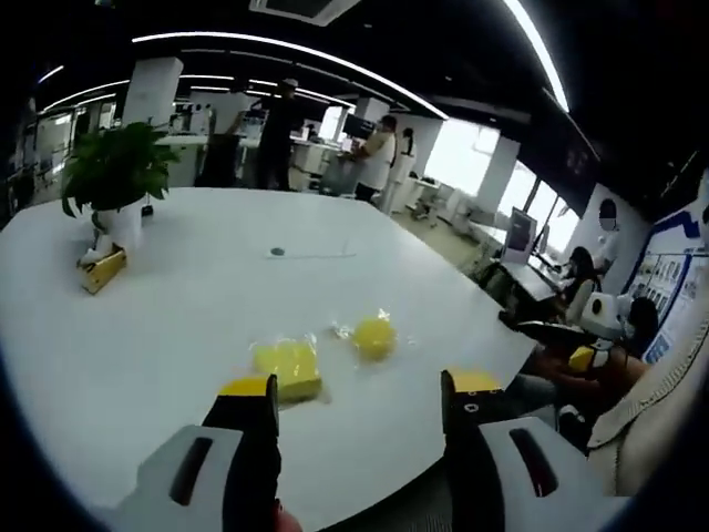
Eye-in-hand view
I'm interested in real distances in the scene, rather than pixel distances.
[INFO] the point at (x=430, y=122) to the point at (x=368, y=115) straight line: 1.80 m
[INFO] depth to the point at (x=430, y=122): 5.29 m
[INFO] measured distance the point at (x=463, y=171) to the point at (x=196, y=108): 6.43 m
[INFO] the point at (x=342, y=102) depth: 6.04 m
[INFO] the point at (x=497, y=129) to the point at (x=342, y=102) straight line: 4.65 m
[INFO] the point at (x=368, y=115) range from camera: 5.79 m
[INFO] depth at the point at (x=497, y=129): 3.98 m
